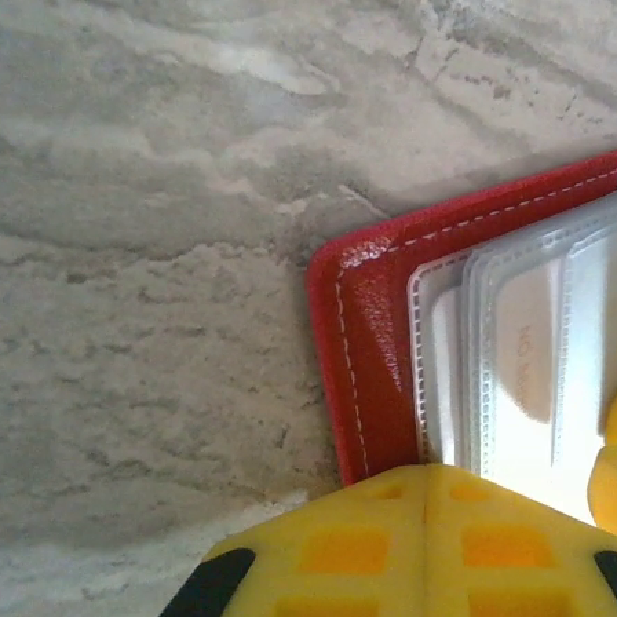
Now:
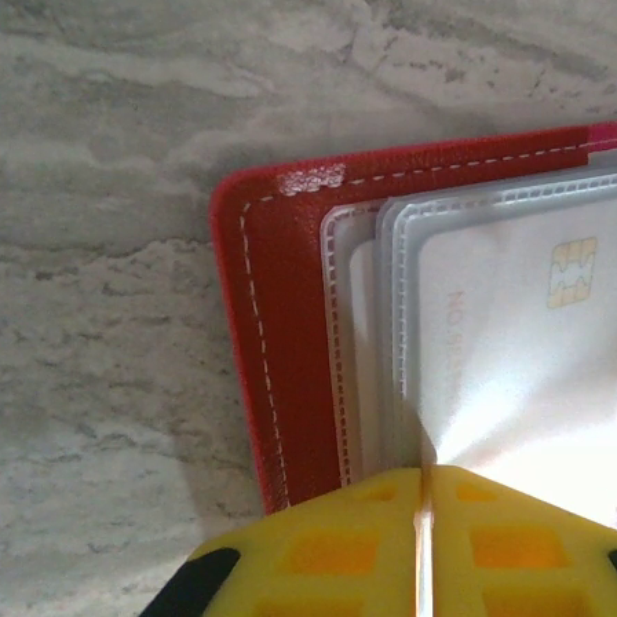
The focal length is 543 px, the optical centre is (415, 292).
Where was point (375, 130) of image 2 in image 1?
[427, 140]
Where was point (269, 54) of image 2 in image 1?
[340, 52]
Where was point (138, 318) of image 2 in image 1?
[172, 329]
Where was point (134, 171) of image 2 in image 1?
[190, 165]
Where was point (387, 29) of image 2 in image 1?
[450, 40]
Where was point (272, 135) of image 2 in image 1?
[332, 137]
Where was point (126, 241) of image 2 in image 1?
[170, 243]
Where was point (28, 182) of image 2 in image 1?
[73, 170]
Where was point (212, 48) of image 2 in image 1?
[286, 40]
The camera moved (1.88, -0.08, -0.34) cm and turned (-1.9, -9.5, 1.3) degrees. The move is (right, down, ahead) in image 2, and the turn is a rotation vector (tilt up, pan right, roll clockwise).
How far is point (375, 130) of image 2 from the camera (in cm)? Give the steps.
Match in image 1: (427, 140)
Lens distortion: small
With the camera's turn undone = (427, 140) rotated by (1.9, 9.5, -1.3) degrees = (515, 116)
Disparity in x = 515 - 375 = 140 px
Pixels from centre = 515 - 415 = 100 px
Depth = (focal length × move right - pixels from centre × move ahead) / disparity = (543 × 1.88 - 100 × (-0.34)) / 140 = (1020.84 - (-34)) / 140 = 1054.84 / 140 = 7.5 cm
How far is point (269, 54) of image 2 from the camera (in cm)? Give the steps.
Match in image 1: (340, 52)
Lens distortion: small
With the camera's turn undone = (340, 52) rotated by (1.9, 9.5, -1.3) degrees = (424, 33)
Disparity in x = 424 - 269 = 155 px
Pixels from centre = 424 - 415 = 9 px
Depth = (focal length × move right - pixels from centre × move ahead) / disparity = (543 × 1.88 - 9 × (-0.34)) / 155 = (1020.84 - (-3.06)) / 155 = 1023.9 / 155 = 6.6 cm
